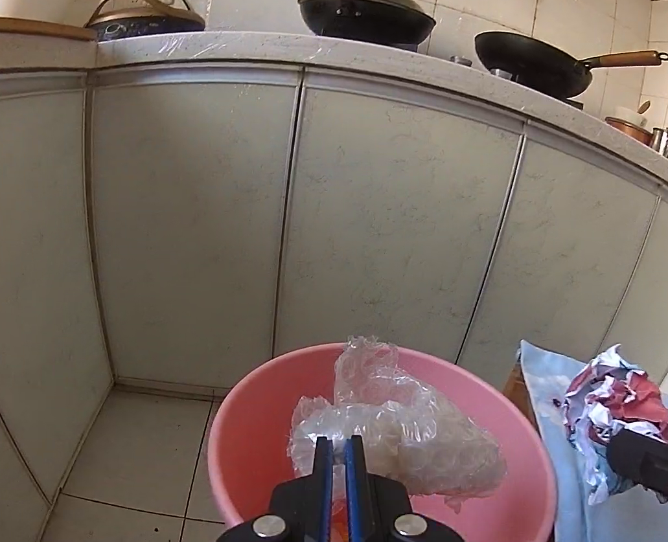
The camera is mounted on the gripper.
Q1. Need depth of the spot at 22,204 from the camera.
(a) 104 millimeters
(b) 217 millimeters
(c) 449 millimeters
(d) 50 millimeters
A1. (c) 449 millimeters

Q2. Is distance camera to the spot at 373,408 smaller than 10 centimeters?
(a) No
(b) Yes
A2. (a) No

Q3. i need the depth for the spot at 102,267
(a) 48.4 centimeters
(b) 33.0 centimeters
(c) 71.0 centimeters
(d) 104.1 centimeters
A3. (c) 71.0 centimeters

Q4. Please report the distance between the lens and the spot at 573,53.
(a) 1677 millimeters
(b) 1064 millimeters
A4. (b) 1064 millimeters

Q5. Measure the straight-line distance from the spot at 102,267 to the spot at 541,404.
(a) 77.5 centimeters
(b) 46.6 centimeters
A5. (a) 77.5 centimeters

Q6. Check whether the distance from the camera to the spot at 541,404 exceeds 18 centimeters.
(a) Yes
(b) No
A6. (a) Yes

